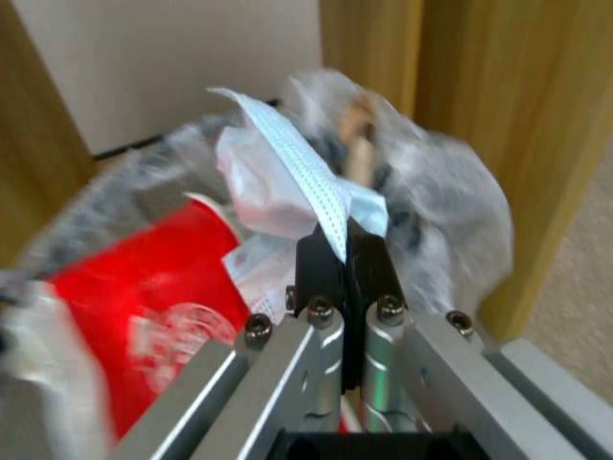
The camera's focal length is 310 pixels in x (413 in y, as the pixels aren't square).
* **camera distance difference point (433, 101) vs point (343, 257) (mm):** 382
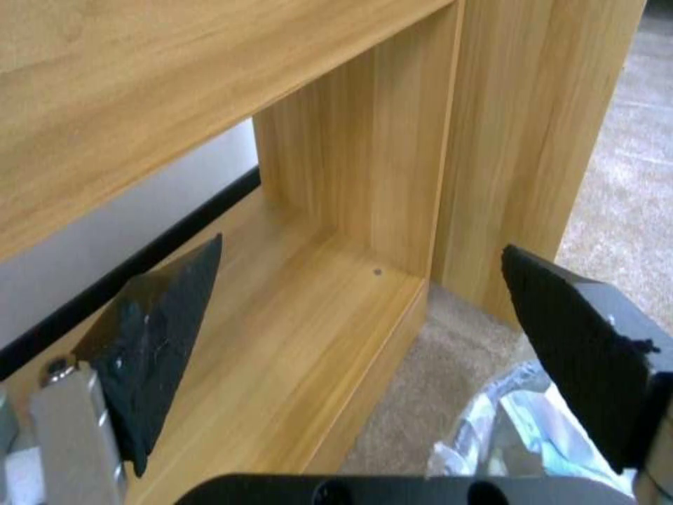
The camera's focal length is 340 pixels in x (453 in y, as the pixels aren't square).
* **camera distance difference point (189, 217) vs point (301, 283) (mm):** 138
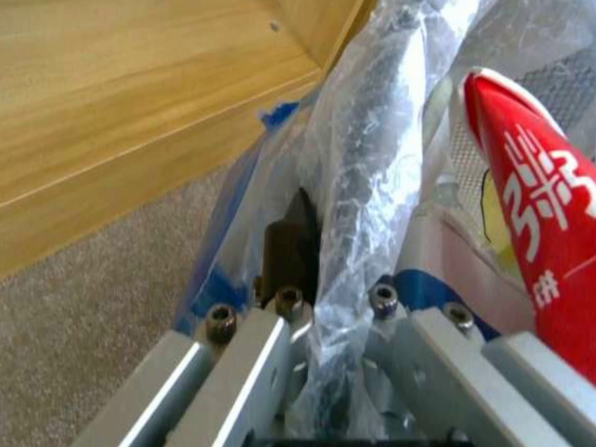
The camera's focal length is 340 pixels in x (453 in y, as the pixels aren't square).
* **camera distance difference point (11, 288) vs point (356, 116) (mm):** 169
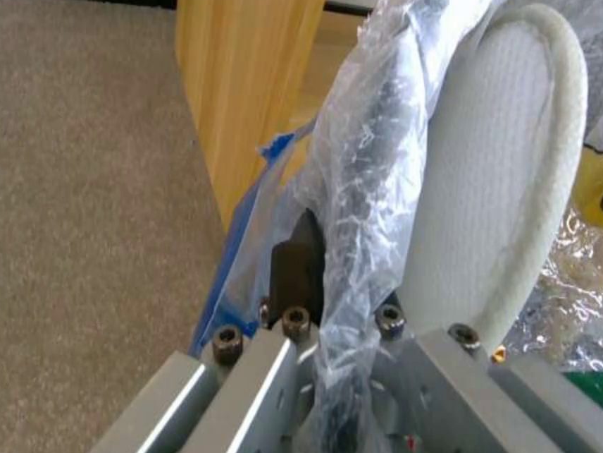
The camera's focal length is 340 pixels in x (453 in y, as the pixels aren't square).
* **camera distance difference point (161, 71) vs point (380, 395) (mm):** 511
